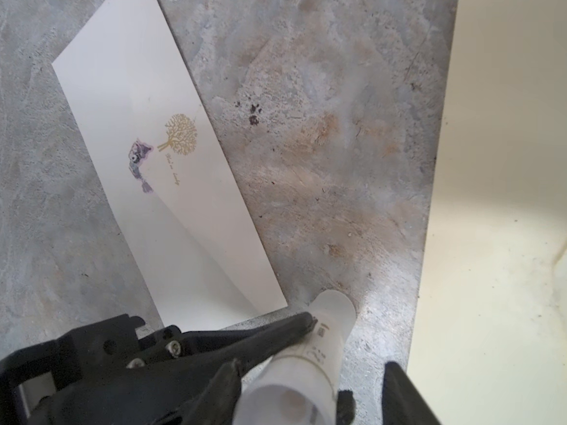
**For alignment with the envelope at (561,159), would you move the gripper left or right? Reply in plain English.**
Relative to the gripper, the envelope at (561,159) is on the right.

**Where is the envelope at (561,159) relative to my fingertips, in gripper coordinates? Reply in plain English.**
In the gripper's own frame, the offset from the fingertips to the envelope at (561,159) is 10.5 centimetres right, 4.1 centimetres up and 6.0 centimetres forward.

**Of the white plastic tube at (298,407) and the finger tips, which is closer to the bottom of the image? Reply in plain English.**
The white plastic tube at (298,407) is nearer the bottom of the image than the finger tips.

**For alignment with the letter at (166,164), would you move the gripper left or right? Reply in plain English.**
Relative to the gripper, the letter at (166,164) is on the left.

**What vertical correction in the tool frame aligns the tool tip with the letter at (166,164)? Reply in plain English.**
In gripper coordinates, the vertical delta from the gripper's pointing axis to the letter at (166,164) is 0.7 centimetres up.

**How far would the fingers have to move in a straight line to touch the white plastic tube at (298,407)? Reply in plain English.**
The separation between the fingertips and the white plastic tube at (298,407) measures 1.3 centimetres.

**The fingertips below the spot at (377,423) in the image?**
No.

